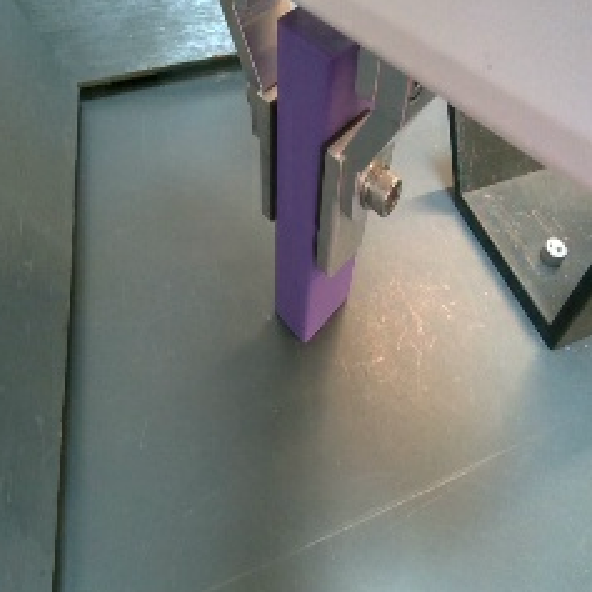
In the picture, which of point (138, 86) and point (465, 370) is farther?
point (138, 86)

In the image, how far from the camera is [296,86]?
113mm

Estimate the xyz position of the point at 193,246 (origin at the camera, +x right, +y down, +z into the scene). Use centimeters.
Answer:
(-5.4, -2.0, 20.5)

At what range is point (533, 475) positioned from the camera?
0.496 feet

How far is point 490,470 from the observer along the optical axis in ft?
0.497

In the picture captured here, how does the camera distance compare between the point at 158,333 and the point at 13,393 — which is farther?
the point at 158,333

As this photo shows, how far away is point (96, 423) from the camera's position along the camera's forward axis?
0.156 meters

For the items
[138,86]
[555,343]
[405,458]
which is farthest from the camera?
[138,86]

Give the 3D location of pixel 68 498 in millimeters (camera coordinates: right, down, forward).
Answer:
(-85, 57, 141)

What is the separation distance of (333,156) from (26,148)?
0.568ft

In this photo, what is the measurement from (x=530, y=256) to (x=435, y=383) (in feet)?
0.253

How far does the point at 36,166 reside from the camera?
197 millimetres

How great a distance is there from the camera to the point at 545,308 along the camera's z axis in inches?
7.15

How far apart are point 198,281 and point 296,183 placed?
0.265 ft

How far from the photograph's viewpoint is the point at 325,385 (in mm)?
167

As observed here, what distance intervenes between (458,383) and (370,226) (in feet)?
0.257

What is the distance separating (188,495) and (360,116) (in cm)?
11.7

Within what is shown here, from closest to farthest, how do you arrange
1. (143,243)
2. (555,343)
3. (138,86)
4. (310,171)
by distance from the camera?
(310,171), (555,343), (143,243), (138,86)

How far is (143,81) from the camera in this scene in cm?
28.4

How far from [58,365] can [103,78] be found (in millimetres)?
178

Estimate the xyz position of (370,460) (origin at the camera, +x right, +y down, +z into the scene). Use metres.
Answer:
(0.029, 0.048, 0.152)

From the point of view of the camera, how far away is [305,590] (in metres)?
0.130

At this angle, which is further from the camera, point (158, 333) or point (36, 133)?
point (36, 133)
